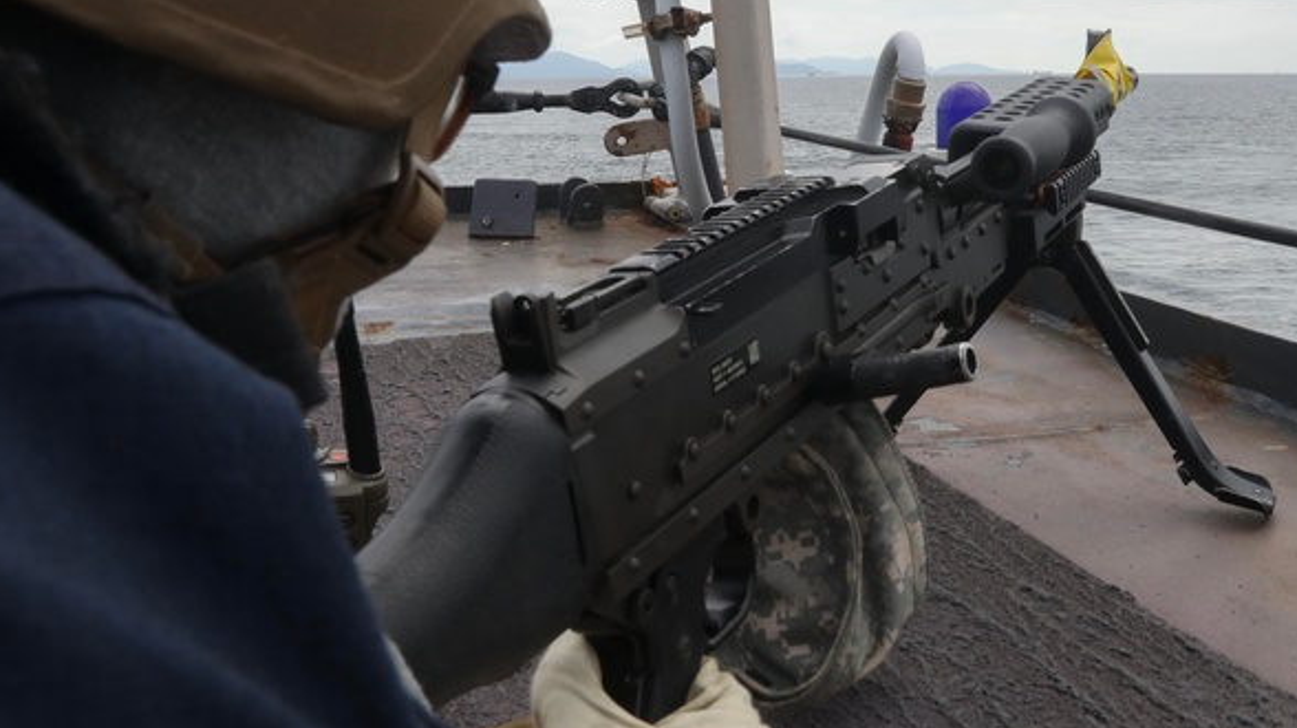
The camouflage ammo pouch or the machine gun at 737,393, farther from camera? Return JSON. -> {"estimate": "camouflage ammo pouch"}
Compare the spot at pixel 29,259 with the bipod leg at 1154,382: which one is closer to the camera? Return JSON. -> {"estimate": "spot at pixel 29,259"}
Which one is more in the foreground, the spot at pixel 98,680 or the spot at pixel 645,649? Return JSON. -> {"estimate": "spot at pixel 98,680"}
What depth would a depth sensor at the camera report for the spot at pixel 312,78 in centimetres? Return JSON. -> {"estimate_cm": 54.0}
